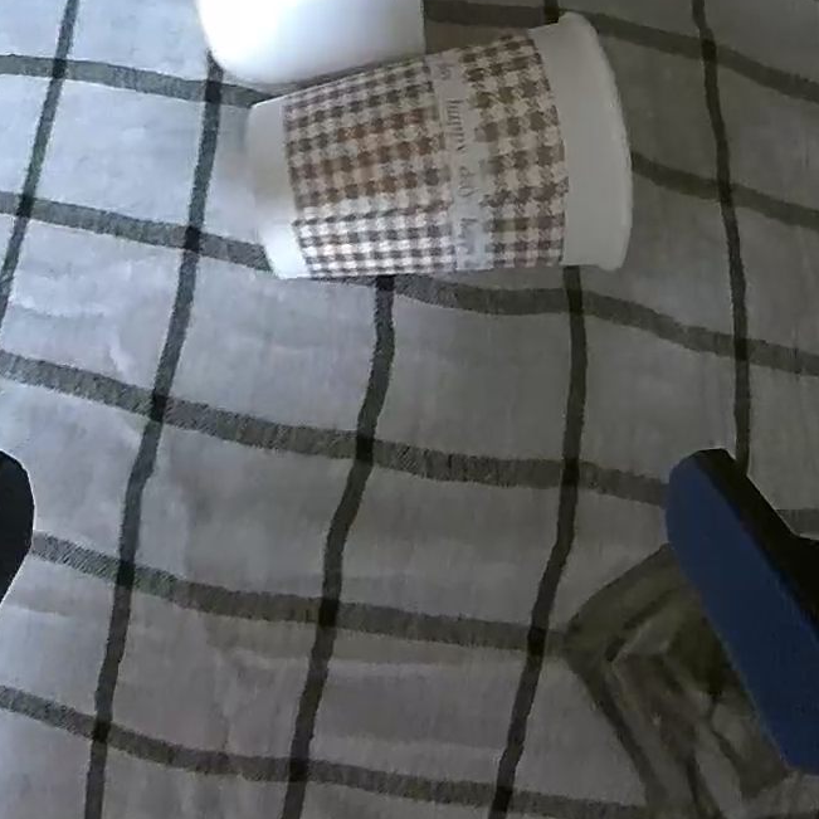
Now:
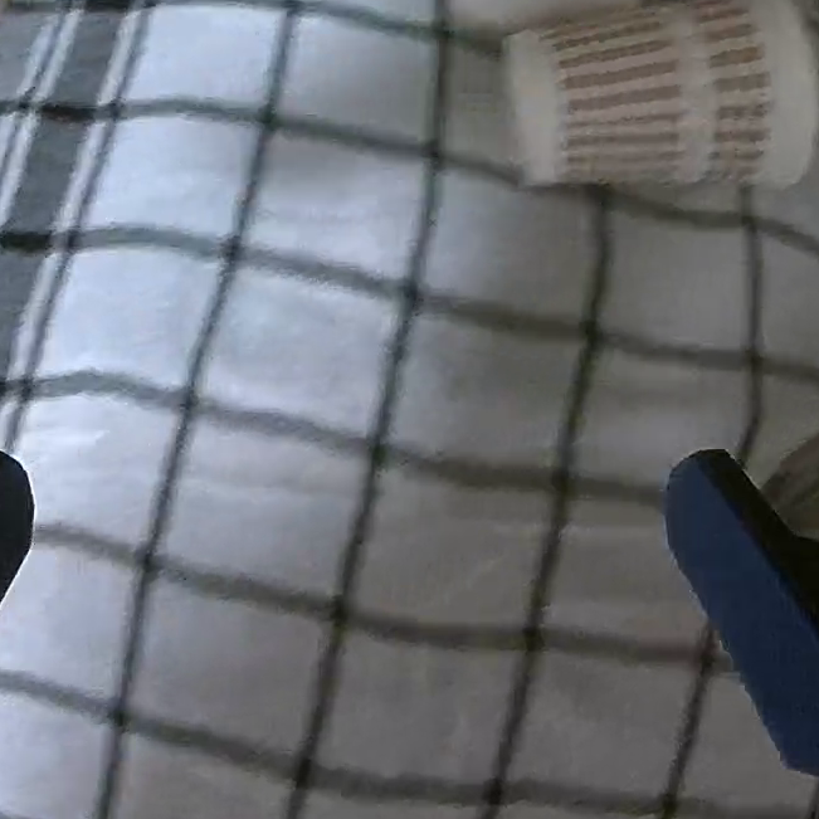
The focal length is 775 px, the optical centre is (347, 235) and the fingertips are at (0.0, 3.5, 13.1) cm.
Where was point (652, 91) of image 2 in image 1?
[409, 171]
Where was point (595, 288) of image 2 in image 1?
[371, 392]
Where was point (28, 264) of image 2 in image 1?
out of view
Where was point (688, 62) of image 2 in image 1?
[455, 134]
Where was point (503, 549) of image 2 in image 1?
[264, 679]
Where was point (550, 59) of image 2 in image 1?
[281, 141]
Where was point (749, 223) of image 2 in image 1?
[574, 303]
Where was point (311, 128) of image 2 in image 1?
[67, 215]
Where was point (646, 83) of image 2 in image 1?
[400, 163]
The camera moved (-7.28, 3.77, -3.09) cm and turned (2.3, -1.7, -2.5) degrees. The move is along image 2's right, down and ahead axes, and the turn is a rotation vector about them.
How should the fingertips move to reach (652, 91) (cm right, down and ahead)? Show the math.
In image 1: (409, 171)
Lens distortion: too large to triangulate
Depth: about 22.0 cm
Right of the camera: about 9.3 cm
Down from the camera: about -4.4 cm
Offset = (right, down, depth) - fingertips = (9.3, -4.4, 22.0) - (0.0, 3.5, 13.1) = (9.3, -7.9, 8.9) cm
Is that point where the fingertips would close? no
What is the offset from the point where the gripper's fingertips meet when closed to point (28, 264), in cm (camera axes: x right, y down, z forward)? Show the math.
In image 1: out of view, so can't triangulate
Depth: about 26.1 cm
Right of the camera: about -11.5 cm
Down from the camera: about 1.1 cm
Offset = (right, down, depth) - fingertips = (-11.5, 1.1, 26.1) - (0.0, 3.5, 13.1) = (-11.5, -2.4, 13.0) cm
Is that point where the fingertips would close? no
